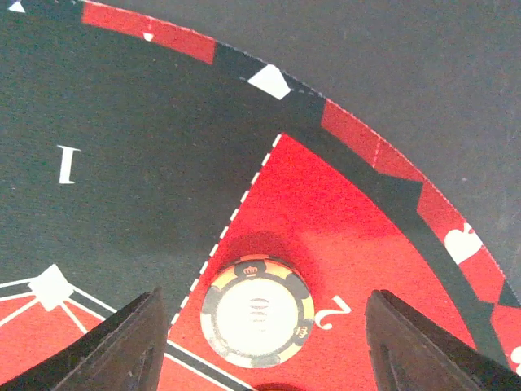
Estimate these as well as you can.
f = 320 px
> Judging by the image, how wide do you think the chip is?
That'd be about 39 millimeters.
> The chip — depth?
Its depth is about 110 millimeters.
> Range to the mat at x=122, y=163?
Its depth is about 110 millimeters.
